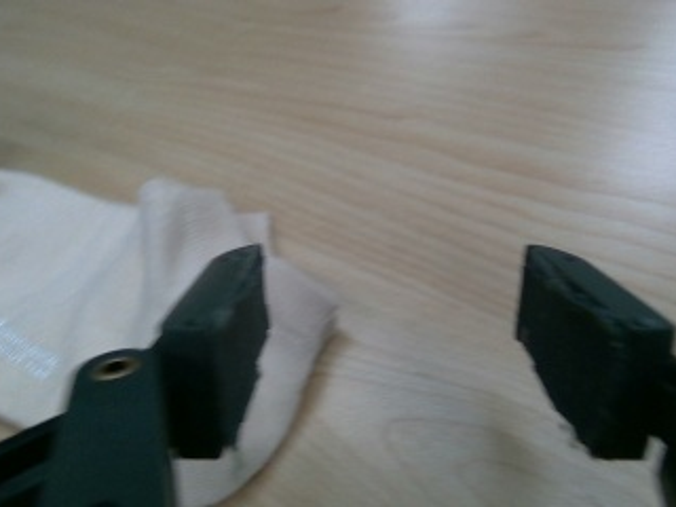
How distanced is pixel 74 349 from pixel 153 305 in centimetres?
3.2

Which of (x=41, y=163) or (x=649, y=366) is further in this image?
(x=41, y=163)

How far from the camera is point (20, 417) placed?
13.4 cm

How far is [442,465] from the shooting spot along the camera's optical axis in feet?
0.369

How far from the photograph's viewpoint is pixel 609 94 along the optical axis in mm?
193

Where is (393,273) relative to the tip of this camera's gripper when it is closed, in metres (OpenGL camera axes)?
(0.005, 0.000, -0.039)

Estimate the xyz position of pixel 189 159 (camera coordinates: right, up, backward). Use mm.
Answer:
(-66, 42, -208)

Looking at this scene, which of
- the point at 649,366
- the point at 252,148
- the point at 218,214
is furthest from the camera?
the point at 252,148

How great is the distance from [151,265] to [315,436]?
3.09 inches

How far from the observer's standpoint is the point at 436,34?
24.5cm

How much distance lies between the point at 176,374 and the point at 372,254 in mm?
98

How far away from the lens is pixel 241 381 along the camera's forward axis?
0.076 metres

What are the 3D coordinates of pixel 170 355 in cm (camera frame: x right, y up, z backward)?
(-2.4, -1.5, -6.7)

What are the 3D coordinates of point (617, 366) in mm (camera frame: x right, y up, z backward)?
(38, -15, -61)

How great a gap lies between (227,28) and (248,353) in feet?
0.874

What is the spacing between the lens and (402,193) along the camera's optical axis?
174 millimetres

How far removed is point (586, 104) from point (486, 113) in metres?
0.041

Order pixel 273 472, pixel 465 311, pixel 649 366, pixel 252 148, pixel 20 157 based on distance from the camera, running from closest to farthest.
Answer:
pixel 649 366 → pixel 273 472 → pixel 465 311 → pixel 252 148 → pixel 20 157

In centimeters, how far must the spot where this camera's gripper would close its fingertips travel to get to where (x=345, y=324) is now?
3.6

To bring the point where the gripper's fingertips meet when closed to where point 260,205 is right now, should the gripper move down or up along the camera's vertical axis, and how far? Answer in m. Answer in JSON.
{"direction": "up", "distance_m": 0.025}

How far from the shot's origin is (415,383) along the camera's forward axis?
4.99 inches

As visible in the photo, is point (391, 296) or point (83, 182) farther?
point (83, 182)

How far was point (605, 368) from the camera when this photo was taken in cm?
6.3

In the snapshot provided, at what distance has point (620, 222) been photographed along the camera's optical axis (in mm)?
150

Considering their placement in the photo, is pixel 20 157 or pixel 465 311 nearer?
pixel 465 311

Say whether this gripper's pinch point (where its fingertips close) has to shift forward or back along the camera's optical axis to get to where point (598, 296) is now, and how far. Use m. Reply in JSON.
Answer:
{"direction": "back", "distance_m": 0.044}

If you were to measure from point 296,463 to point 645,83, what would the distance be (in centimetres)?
20.8
